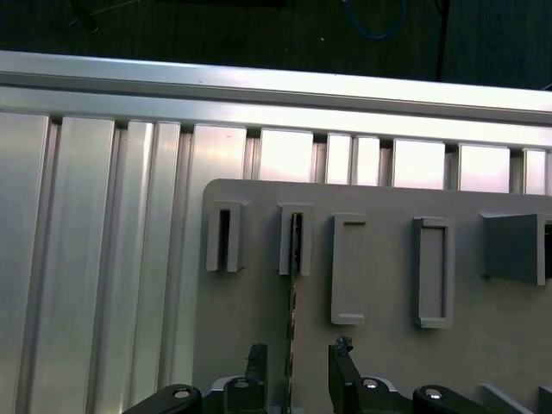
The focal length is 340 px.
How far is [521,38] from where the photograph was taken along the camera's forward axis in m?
1.060

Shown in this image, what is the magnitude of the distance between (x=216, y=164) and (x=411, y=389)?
0.168 meters

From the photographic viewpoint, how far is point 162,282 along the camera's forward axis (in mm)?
196

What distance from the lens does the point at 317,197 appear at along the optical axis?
0.193 m

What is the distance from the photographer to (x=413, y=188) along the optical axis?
0.195 meters

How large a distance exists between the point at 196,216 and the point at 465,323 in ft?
0.538

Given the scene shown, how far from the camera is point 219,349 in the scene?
7.43 inches

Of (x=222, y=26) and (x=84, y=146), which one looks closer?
(x=84, y=146)

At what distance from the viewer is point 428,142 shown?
0.203 metres

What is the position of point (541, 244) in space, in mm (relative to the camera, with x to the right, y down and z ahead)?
(122, 15, 155)

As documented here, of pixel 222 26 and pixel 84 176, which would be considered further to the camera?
pixel 222 26

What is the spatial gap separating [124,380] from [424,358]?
6.71 inches

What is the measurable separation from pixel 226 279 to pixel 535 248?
15.2 cm

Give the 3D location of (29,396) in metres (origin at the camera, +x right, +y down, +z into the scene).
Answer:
(-0.140, 0.105, 0.193)

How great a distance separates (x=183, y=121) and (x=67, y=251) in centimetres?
10.1

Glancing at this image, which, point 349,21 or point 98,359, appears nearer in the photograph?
point 98,359

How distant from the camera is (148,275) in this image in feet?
0.645

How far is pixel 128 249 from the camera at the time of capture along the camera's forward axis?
197 millimetres

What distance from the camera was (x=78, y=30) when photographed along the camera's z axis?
104.0cm

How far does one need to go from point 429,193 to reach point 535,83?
118.3cm

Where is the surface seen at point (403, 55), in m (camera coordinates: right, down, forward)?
(0.394, -0.480, 1.042)
